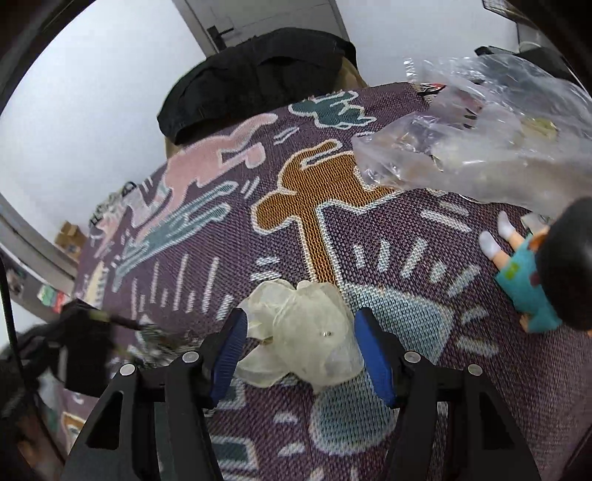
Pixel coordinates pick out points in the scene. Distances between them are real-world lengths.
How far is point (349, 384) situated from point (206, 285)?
14.1cm

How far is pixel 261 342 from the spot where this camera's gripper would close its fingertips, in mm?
34

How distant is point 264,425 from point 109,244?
1.449 feet

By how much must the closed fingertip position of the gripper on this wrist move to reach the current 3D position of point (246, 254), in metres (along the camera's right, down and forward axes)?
(-0.046, -0.037, 0.060)

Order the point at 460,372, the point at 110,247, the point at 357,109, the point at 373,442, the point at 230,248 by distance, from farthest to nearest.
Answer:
the point at 110,247, the point at 357,109, the point at 230,248, the point at 373,442, the point at 460,372

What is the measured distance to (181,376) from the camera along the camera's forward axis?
0.06 meters

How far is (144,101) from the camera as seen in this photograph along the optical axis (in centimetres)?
101.1

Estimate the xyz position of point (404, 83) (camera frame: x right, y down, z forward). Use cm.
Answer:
(16.6, -27.0, 25.6)

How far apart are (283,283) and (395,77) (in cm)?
126.3

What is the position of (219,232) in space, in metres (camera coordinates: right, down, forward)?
(-0.079, -0.022, 0.216)

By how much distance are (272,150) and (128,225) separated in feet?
0.98

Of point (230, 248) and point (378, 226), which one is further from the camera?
point (230, 248)

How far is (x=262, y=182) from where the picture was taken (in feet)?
0.77

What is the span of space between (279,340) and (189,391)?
0.07 meters

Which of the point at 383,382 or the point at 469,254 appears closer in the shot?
the point at 383,382

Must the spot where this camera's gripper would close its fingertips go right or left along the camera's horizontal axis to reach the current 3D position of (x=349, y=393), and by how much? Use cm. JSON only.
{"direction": "right", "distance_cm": 2.7}

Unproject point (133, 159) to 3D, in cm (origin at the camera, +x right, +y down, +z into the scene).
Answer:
(-129.3, -73.9, 130.9)

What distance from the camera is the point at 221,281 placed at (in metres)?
0.18

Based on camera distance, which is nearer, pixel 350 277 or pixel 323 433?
pixel 323 433

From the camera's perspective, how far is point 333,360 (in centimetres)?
11.1

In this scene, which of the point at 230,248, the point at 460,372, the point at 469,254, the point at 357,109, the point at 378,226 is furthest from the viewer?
the point at 357,109

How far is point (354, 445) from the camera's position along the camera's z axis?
9.1cm

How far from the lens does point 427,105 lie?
226 millimetres

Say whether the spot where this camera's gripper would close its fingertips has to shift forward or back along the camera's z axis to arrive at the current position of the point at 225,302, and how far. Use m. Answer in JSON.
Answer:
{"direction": "forward", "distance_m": 0.041}

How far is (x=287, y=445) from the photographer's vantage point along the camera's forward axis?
10.1 cm

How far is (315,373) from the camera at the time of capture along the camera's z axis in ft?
0.36

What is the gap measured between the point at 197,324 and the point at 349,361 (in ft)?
0.41
